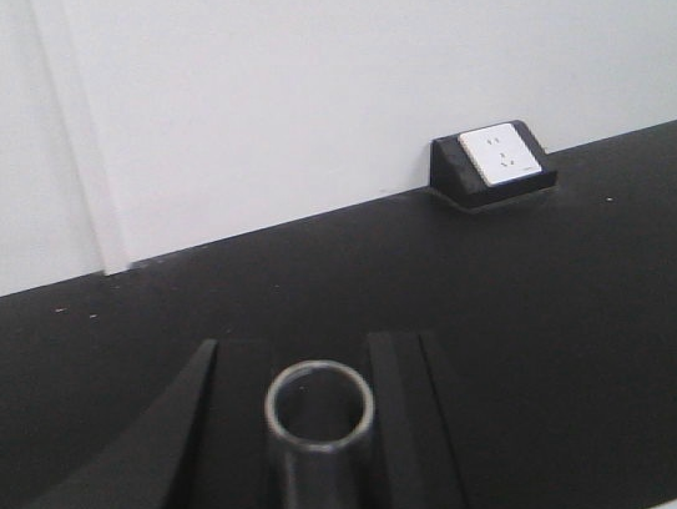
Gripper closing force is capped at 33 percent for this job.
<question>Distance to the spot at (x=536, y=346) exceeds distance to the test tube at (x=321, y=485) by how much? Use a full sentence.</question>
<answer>The range offset of the spot at (x=536, y=346) beyond the test tube at (x=321, y=485) is 48.1 centimeters.</answer>
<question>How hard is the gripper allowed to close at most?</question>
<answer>33 percent</answer>
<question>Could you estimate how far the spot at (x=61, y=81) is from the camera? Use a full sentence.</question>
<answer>From the viewpoint of this photo, the spot at (x=61, y=81) is 58.8 centimeters away.</answer>
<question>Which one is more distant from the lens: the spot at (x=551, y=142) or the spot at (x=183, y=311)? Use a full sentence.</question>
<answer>Of the pair the spot at (x=551, y=142) and the spot at (x=183, y=311), the one farther out is the spot at (x=551, y=142).</answer>
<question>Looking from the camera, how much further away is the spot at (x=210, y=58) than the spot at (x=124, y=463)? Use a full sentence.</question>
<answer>Along the viewing axis, the spot at (x=210, y=58) lies beyond the spot at (x=124, y=463) by 56.7 centimeters.</answer>
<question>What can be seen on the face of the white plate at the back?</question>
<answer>Small dark socket slots</answer>
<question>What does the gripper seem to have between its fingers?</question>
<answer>A tube-like object with a round, pale rim</answer>
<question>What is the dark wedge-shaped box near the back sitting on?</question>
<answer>It is sitting on the black desktop, next to the white wall.</answer>
